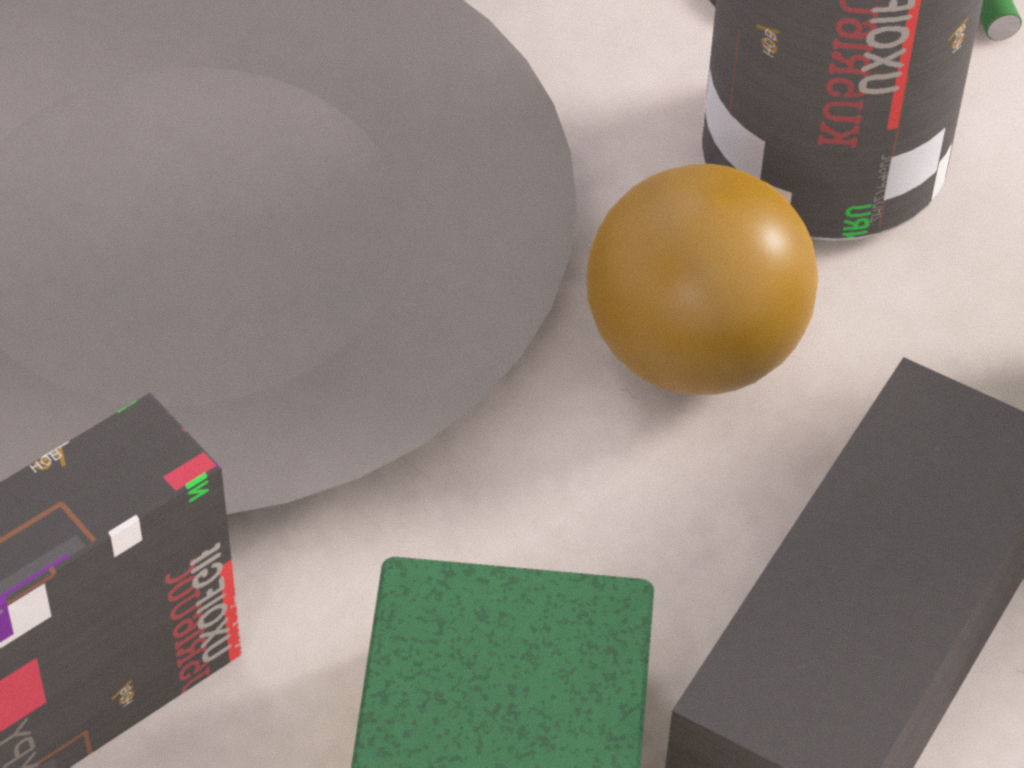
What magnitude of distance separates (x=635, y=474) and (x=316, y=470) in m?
0.080

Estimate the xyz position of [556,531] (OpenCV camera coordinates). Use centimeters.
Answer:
(1.1, 3.6, 66.4)

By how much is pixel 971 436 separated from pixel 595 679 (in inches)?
4.20

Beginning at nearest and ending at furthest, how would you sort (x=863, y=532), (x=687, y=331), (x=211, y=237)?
(x=863, y=532) → (x=687, y=331) → (x=211, y=237)

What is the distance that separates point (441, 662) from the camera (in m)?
0.598

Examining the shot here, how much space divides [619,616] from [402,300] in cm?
12.9

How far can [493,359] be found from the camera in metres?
0.674

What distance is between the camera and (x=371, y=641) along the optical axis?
602 millimetres

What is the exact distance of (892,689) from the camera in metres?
0.587

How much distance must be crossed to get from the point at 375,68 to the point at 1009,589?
22.7cm

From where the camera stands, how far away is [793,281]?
65.7cm

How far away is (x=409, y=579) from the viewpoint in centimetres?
61.1

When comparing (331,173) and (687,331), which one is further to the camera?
(331,173)

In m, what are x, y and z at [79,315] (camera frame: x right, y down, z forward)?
(-0.109, -0.017, 0.697)

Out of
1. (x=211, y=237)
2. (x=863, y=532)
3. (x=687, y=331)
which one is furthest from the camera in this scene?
(x=211, y=237)

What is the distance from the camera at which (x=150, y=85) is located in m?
0.747

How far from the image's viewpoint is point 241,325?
69.6 centimetres

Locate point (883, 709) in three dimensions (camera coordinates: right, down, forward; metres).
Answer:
(0.079, 0.069, 0.584)

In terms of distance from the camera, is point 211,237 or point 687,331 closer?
point 687,331

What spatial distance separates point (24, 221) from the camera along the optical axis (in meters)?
0.716

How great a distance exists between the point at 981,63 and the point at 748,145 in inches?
3.79

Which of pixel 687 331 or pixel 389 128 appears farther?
pixel 389 128

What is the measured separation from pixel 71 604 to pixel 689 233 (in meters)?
0.173
